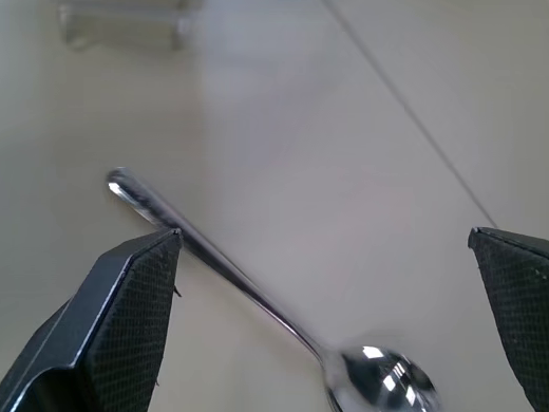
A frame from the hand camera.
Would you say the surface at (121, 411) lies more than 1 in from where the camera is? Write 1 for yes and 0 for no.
1
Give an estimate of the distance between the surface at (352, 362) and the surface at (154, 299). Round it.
5 in.
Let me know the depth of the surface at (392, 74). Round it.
12 in.
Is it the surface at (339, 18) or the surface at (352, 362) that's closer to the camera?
The surface at (352, 362).
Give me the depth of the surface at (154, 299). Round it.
3 in.
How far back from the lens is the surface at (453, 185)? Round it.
11 in.
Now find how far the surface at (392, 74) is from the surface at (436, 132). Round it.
2 in.
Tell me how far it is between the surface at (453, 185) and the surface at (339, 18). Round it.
6 in.
